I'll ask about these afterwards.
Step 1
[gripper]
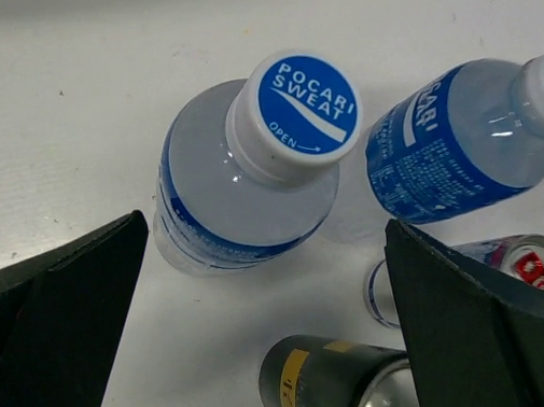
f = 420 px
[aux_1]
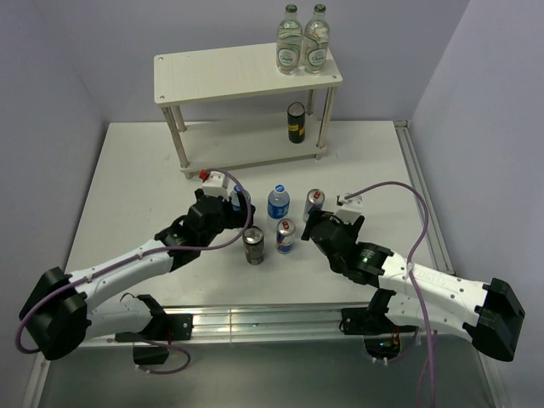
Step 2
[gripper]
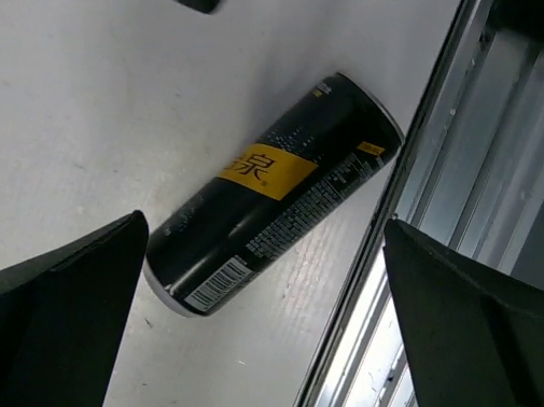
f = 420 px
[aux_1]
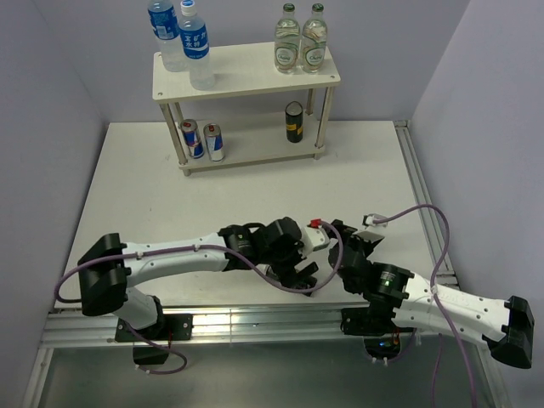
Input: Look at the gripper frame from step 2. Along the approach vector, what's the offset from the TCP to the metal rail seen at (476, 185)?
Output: Along the tool axis, the metal rail seen at (476, 185) sits beyond the tool tip by 8.3 cm.
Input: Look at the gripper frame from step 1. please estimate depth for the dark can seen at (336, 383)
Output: The dark can seen at (336, 383) has a depth from the camera of 16.8 cm.
